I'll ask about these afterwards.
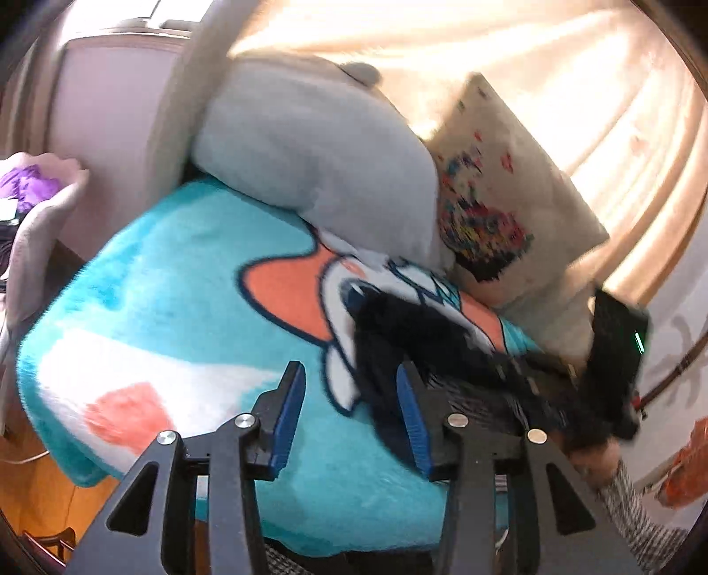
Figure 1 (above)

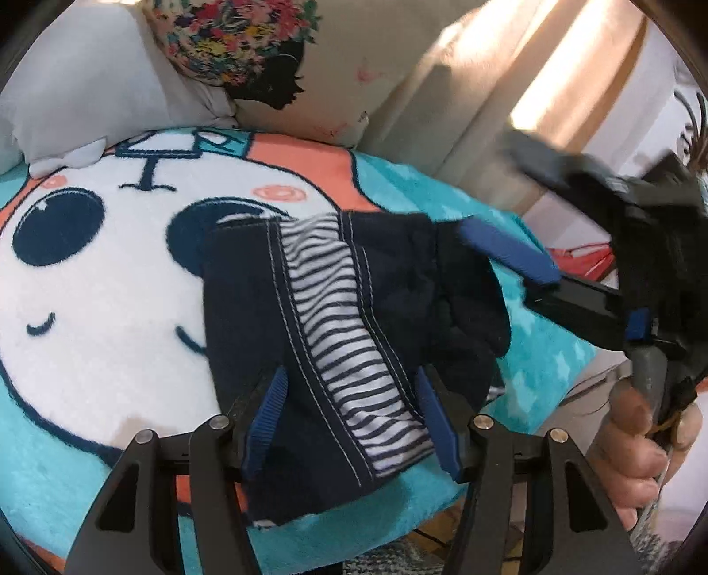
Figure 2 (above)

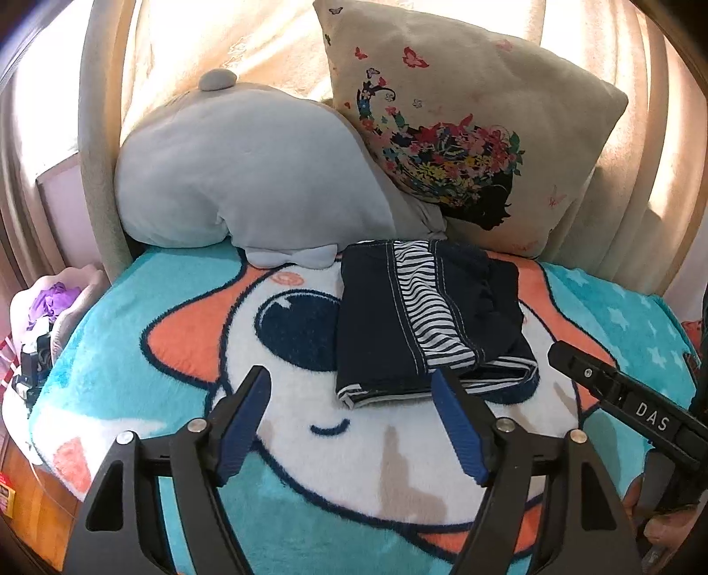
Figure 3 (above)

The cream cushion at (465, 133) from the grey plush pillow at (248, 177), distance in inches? 8.6 in
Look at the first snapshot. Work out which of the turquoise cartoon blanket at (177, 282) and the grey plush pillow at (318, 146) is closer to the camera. the turquoise cartoon blanket
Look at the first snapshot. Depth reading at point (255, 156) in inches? 10.5 in
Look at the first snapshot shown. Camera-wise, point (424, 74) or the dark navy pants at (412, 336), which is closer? the dark navy pants at (412, 336)
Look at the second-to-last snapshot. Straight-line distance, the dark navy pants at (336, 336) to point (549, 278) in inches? 4.3 in
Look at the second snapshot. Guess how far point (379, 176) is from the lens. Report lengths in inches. 12.6 in
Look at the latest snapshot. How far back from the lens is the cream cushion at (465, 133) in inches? 8.5 in
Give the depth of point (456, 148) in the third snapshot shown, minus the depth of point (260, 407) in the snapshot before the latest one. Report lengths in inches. 5.9 in
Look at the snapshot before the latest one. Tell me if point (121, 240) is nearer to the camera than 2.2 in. no
